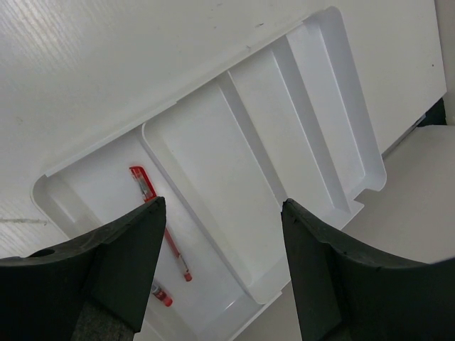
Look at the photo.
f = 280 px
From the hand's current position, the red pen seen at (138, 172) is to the left.
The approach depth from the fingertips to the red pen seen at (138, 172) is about 9 centimeters.
